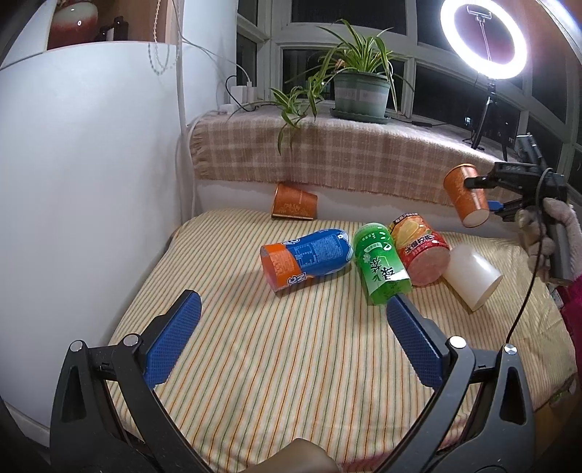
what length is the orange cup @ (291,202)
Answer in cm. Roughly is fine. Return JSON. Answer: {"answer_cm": 8}
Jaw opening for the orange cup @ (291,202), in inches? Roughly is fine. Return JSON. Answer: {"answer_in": 2}
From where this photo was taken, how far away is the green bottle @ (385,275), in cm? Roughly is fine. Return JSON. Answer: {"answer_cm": 26}
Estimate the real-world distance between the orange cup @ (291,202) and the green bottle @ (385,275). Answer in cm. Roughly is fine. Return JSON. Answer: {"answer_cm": 23}
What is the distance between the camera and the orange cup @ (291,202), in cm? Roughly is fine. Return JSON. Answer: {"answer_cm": 42}
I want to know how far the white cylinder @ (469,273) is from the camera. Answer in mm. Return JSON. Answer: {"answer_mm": 247}
